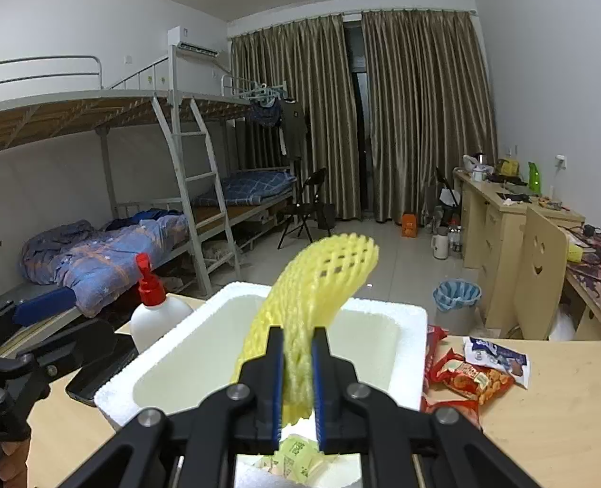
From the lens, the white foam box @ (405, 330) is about 0.18 meters away.
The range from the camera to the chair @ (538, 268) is 0.68 meters.
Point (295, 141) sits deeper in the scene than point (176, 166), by 1.74 meters.
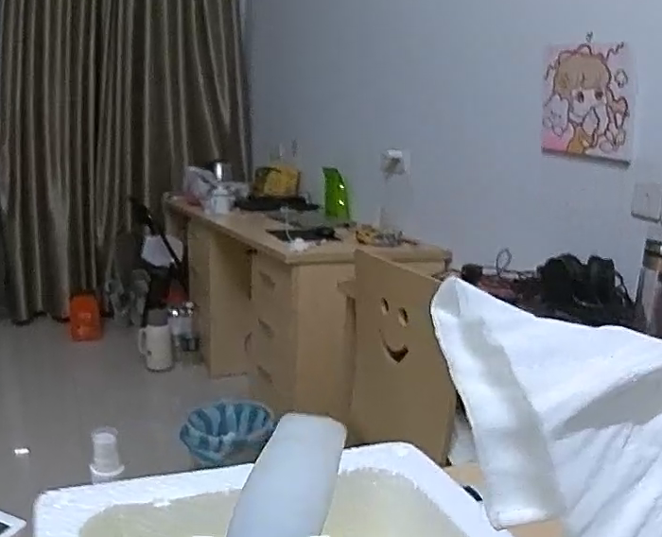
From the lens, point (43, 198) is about 3.09 meters away.
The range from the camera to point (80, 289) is 3.27 meters.
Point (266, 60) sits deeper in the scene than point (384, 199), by 1.01 meters.
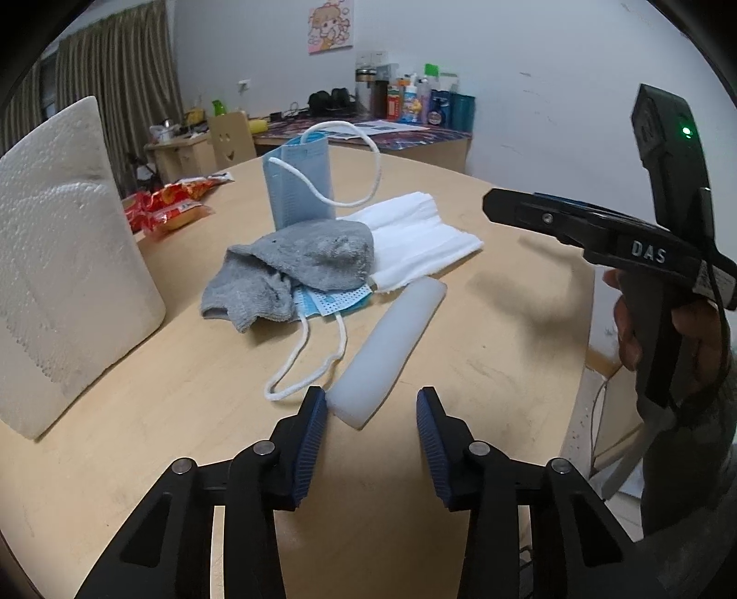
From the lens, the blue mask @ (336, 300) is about 0.16 meters away.
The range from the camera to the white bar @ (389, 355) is 0.14 meters.
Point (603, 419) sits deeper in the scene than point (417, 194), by 0.54 meters.
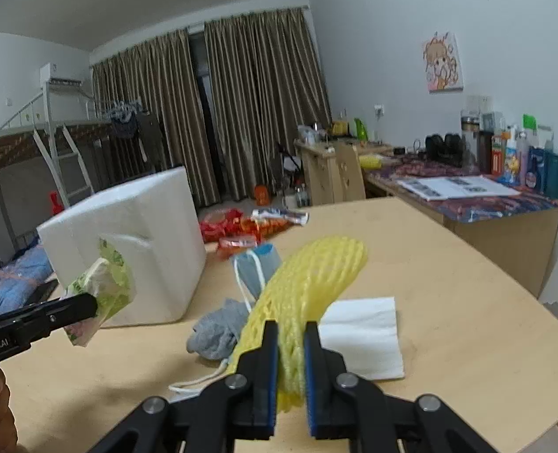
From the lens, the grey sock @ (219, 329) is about 0.25 meters away.
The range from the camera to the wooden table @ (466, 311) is 0.23 meters.
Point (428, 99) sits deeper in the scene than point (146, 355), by 0.96 meters.
